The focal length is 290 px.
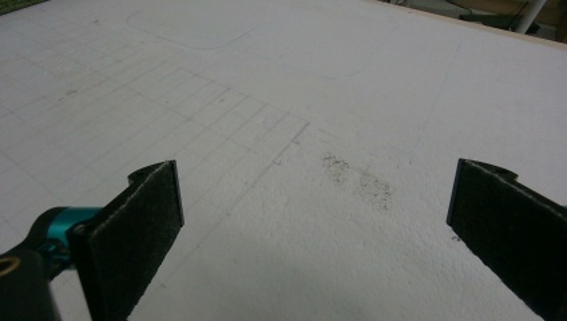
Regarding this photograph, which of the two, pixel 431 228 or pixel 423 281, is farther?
pixel 431 228

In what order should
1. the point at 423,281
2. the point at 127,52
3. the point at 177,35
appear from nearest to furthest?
the point at 423,281 → the point at 127,52 → the point at 177,35

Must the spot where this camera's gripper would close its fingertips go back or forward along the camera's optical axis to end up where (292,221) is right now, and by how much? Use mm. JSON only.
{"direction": "forward", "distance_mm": 50}

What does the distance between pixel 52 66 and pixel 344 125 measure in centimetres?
27.1

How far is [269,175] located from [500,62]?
273 millimetres

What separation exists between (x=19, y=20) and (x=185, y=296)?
39.0cm

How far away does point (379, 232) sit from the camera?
0.16 meters

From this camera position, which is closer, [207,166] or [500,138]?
[207,166]

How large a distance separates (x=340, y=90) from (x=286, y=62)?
0.211ft

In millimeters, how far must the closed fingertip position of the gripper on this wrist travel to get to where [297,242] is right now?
56

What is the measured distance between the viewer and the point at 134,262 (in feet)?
0.23

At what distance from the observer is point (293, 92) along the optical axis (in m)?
0.24

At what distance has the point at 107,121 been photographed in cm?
21.7

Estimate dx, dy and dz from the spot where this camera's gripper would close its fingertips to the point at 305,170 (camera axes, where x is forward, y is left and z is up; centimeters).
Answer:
(7.6, -0.6, 0.0)

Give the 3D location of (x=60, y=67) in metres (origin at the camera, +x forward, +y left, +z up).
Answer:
(0.265, 0.205, 0.085)

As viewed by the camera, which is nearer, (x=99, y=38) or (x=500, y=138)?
(x=500, y=138)

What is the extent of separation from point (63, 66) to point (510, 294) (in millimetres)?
371

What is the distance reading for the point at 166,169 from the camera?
0.281 feet

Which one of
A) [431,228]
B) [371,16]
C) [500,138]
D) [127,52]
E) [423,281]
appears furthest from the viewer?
[371,16]

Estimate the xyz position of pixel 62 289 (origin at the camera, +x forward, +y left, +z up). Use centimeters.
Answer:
(13.1, 10.0, -5.9)

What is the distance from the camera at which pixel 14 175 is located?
18.0 cm

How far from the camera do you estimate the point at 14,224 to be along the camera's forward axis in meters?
0.16

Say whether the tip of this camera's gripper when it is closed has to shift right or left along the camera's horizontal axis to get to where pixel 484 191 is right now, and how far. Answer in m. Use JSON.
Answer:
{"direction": "right", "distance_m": 0.046}

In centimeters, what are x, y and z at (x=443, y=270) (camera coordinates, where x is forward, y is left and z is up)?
(14.6, -8.1, -5.6)

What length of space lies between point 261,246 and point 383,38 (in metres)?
0.27

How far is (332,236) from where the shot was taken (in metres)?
0.16

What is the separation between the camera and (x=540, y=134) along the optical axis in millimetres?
218
